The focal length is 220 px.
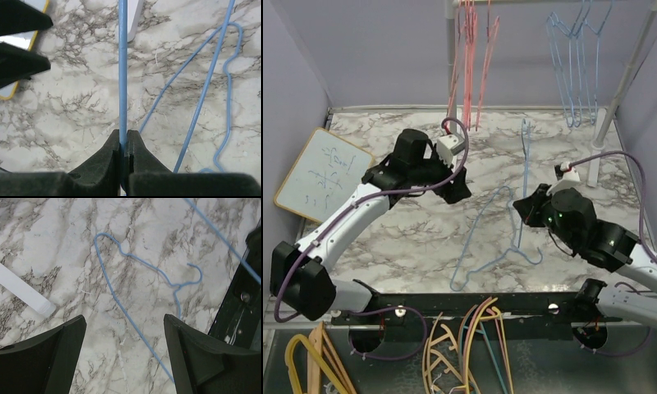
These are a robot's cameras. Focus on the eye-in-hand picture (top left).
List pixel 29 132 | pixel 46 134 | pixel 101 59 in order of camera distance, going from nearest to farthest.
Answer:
pixel 101 59, pixel 46 134, pixel 29 132

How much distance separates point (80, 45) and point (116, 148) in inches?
17.61

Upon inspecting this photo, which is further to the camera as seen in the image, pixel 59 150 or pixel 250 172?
pixel 59 150

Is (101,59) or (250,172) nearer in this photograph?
(250,172)

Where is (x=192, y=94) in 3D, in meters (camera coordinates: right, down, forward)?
(0.099, -0.006, 0.348)

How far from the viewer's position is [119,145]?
0.366 feet

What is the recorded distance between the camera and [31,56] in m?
0.198

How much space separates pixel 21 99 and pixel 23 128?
0.082 meters

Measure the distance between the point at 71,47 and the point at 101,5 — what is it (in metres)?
0.121

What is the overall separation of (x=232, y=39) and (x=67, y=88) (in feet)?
1.171

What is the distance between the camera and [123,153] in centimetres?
10.7

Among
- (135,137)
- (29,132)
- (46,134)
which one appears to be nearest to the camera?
(135,137)

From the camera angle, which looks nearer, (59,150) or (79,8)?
(59,150)

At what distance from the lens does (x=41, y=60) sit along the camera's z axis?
8.00 inches

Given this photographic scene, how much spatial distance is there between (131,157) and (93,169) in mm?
20

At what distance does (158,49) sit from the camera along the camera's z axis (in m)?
0.400

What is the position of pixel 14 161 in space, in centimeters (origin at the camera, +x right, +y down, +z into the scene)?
(-30.3, 16.4, 56.3)

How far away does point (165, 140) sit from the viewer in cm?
35.5

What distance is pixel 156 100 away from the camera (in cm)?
37.7

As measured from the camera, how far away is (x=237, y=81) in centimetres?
31.6

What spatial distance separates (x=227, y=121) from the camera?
1.021 feet

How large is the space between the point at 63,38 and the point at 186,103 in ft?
1.203

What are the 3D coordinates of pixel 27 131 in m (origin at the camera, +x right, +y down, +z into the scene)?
(-0.264, 0.085, 0.558)
